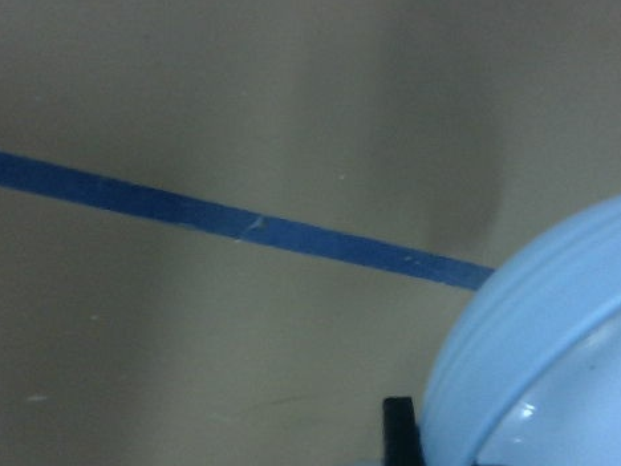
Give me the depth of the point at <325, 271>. About 21.8cm.
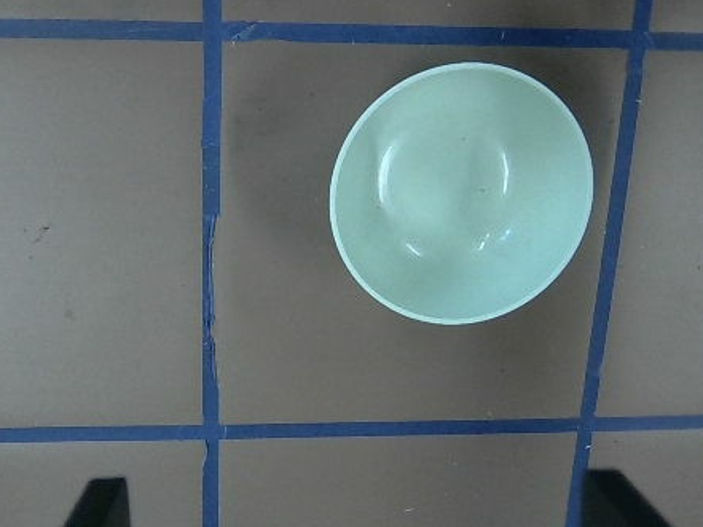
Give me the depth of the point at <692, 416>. About 50.5cm.
